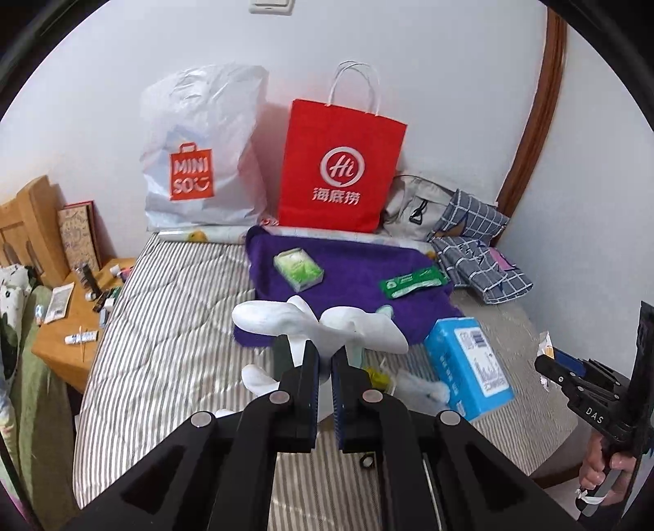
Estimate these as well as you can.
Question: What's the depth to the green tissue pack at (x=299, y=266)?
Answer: Roughly 412 millimetres from the viewpoint.

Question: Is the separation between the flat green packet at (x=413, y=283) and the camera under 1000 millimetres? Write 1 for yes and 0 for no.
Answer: 1

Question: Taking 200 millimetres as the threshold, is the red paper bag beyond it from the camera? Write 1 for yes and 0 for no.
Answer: 1

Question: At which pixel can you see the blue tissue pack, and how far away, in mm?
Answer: (x=470, y=364), 287 millimetres

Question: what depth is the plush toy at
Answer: The camera can't see the plush toy from here.

